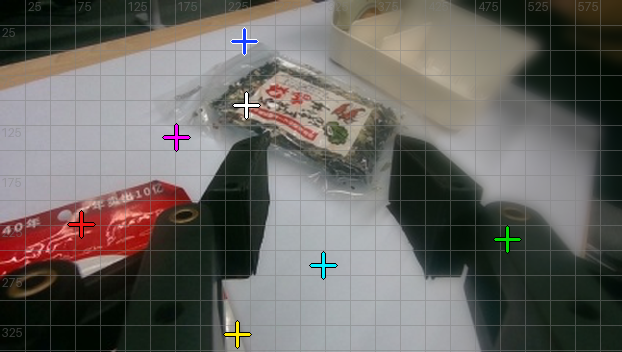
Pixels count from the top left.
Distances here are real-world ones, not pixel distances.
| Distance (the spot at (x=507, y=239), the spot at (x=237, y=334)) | 0.177 metres |
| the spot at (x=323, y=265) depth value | 0.238 metres |
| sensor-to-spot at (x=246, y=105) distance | 0.326 metres |
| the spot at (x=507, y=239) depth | 0.062 metres |
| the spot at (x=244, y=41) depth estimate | 0.450 metres |
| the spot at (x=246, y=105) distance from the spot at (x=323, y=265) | 0.181 metres |
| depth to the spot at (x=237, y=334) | 0.193 metres |
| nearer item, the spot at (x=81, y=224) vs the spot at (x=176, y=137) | the spot at (x=81, y=224) |
